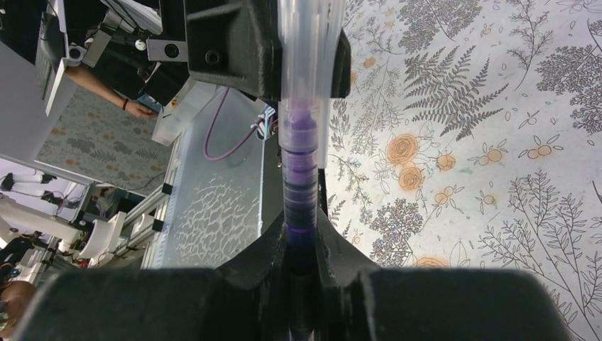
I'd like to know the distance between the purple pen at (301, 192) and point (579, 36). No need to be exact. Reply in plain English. The distance from the purple pen at (301, 192) to point (579, 36) is 33 centimeters.
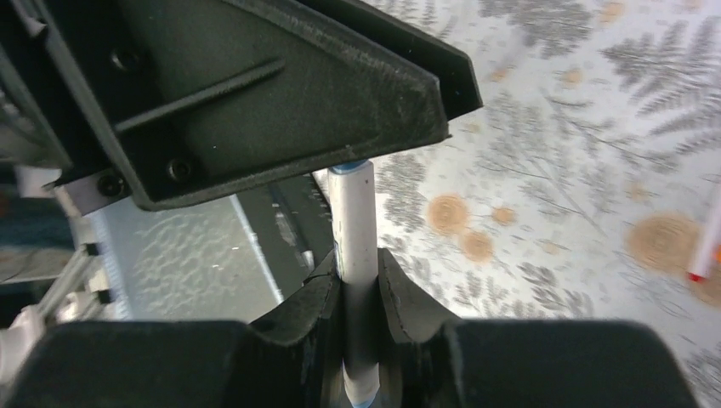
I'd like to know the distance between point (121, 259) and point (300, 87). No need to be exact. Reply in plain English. The distance from point (121, 259) to point (300, 87) is 76 centimeters.
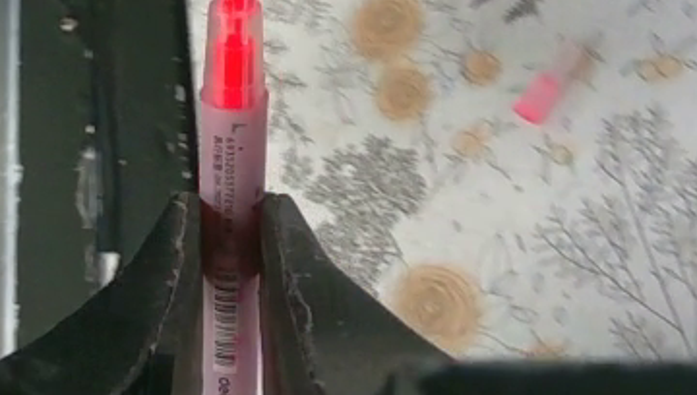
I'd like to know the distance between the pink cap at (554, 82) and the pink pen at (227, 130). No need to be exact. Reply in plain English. The distance from the pink cap at (554, 82) to the pink pen at (227, 130) is 29 centimeters.
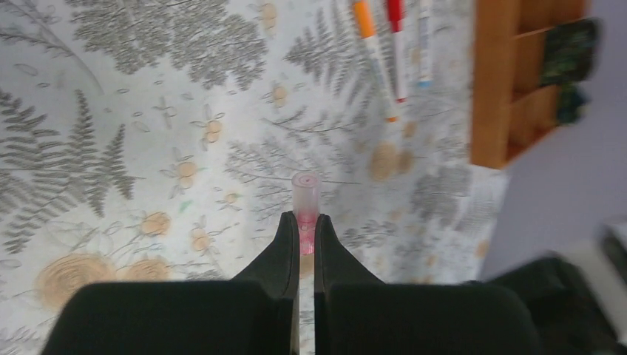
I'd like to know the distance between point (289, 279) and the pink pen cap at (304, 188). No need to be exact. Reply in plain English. The distance from point (289, 279) to the pink pen cap at (304, 188) is 5 centimeters.
